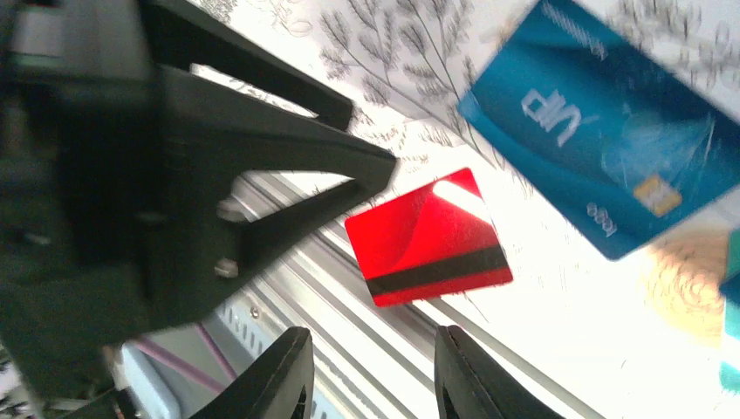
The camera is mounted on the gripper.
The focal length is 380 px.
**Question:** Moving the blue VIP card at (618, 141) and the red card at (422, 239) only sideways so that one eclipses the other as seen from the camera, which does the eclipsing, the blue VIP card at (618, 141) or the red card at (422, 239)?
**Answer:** the blue VIP card

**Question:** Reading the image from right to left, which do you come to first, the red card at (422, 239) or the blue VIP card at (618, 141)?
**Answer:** the blue VIP card

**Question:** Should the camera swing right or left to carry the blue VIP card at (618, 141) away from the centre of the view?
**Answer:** left

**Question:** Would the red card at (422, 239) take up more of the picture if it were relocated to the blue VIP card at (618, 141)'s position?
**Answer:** yes

